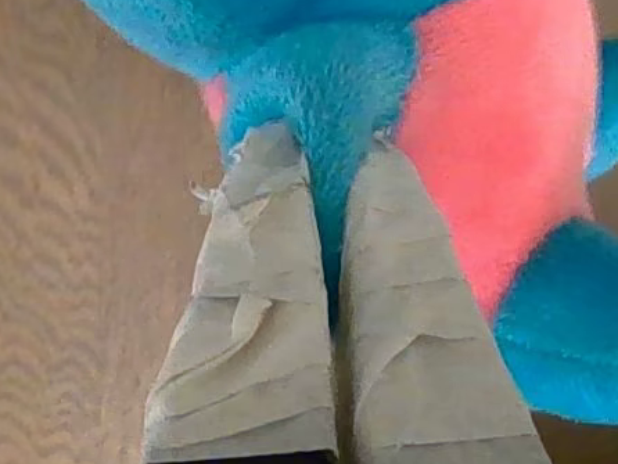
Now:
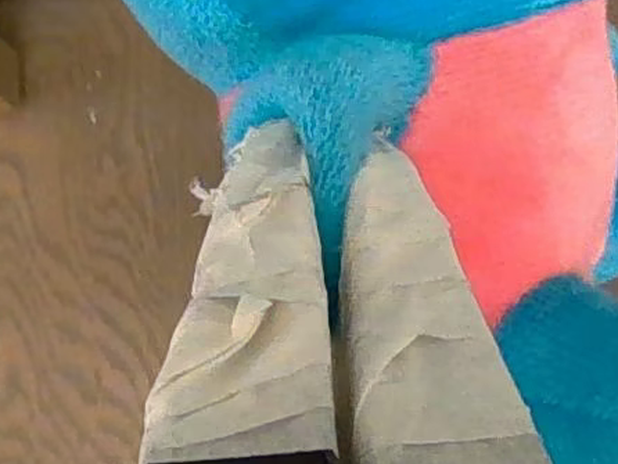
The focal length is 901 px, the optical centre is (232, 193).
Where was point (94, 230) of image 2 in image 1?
[32, 32]
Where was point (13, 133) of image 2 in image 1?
out of view
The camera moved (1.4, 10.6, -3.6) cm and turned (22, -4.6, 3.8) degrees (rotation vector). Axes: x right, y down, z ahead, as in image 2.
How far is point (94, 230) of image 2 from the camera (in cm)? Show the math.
In image 1: (32, 32)
Lens distortion: small
Corrected for the turn = (32, 32) rotated by (-22, 4.6, -3.8) degrees = (108, 393)
Disparity in y = 393 − 230 = 163 px
Pixels from centre = 393 − 193 = 200 px
Depth = (focal length × move down − pixels from centre × move ahead) ÷ disparity = (901 × 10.6 − 200 × (-3.6)) ÷ 163 = (9550.6 − (-720)) ÷ 163 = 10270.6 ÷ 163 = 63.0 cm
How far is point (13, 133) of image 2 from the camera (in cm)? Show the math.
In image 1: out of view, so can't triangulate
Depth ≈ 65.3 cm
